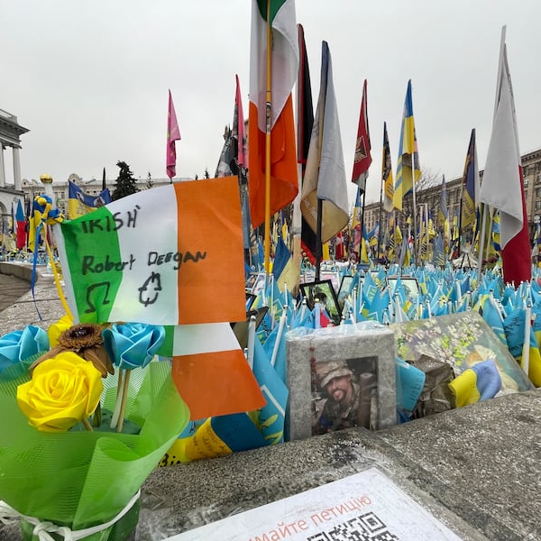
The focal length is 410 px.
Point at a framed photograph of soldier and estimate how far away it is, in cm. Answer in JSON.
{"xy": [340, 379], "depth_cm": 74.3}
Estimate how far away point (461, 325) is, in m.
1.035
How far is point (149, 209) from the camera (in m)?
0.568
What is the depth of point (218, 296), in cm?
58.7
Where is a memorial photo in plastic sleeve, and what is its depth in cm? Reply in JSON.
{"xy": [344, 394], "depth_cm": 74.9}
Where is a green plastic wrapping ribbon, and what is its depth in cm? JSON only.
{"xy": [72, 455], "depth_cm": 40.9}
